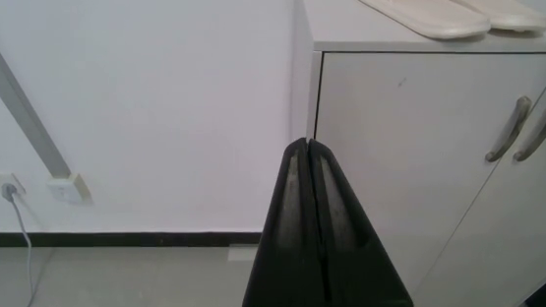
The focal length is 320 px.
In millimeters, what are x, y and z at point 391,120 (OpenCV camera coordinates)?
(109, -31, 294)

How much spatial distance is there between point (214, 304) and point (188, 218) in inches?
7.95

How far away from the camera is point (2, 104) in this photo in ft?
1.79

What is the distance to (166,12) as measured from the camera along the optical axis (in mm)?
462

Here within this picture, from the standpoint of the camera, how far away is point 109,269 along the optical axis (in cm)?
75.7

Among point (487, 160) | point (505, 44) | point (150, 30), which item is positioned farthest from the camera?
point (150, 30)

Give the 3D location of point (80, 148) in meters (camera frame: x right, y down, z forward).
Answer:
(-0.366, -0.010, 0.607)

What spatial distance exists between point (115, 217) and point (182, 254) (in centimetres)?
17.9

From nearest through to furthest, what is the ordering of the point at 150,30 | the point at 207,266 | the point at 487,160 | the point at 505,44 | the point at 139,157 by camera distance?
1. the point at 505,44
2. the point at 487,160
3. the point at 150,30
4. the point at 139,157
5. the point at 207,266

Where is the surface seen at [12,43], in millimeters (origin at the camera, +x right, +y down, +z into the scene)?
(-391, -164, 486)

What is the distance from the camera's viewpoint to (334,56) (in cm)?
25.2

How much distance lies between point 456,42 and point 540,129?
145 mm

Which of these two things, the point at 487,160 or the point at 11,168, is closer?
the point at 487,160

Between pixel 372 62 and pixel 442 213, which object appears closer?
pixel 372 62

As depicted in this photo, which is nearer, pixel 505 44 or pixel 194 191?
pixel 505 44

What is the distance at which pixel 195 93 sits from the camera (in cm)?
54.1

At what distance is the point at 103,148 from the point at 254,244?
0.41 m

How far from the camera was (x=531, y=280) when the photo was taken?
0.51 metres

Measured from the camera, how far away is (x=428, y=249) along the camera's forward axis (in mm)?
442

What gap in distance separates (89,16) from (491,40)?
498mm

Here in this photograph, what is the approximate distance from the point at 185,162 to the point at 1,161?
357mm

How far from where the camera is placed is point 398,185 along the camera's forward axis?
352 millimetres

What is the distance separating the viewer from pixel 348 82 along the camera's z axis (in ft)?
0.88
